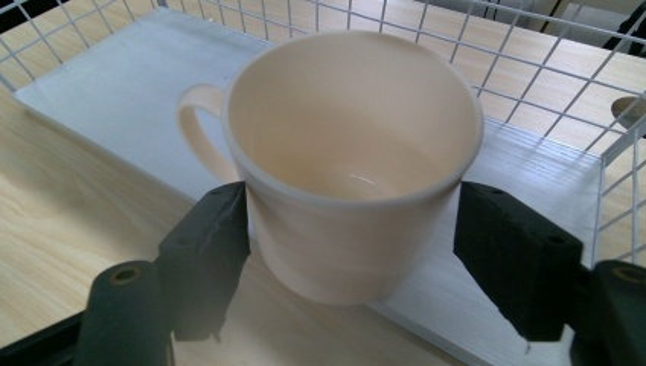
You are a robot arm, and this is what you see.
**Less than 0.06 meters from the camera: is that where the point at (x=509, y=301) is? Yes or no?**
No.

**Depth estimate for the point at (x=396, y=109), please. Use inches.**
6.0 inches.

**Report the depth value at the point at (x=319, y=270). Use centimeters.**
12.8 centimeters.

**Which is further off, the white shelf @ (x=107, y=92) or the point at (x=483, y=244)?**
The white shelf @ (x=107, y=92).

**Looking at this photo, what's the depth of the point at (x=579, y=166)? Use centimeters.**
20.5 centimeters.

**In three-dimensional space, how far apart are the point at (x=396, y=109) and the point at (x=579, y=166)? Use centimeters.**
13.9 centimeters.

